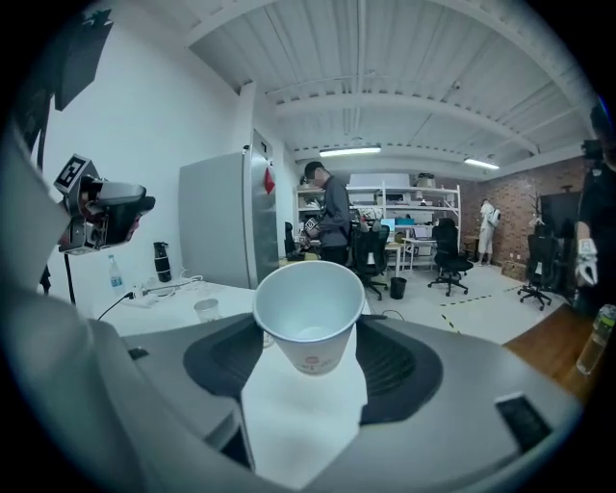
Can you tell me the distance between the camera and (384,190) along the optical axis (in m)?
2.84

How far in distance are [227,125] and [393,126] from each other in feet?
9.25

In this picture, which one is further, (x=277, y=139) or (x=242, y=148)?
(x=277, y=139)

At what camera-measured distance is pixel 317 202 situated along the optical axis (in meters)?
3.55

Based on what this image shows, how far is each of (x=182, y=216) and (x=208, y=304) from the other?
0.72 meters

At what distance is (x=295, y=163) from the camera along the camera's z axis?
359.7cm

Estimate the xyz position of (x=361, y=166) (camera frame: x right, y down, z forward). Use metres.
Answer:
(1.351, -2.001, 3.332)

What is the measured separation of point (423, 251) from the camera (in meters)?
3.72

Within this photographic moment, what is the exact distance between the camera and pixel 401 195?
3.25 metres

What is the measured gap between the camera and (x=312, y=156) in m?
3.29

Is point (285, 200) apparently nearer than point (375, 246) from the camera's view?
No

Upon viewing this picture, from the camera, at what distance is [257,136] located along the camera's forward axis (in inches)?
54.63

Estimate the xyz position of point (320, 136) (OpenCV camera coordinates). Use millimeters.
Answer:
(241, -2296, 2661)

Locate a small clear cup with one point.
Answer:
[206, 309]

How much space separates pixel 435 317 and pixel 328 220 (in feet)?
5.74

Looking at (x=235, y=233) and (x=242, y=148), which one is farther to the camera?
(x=242, y=148)

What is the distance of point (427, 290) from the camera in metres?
1.95

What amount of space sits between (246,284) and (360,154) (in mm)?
3940
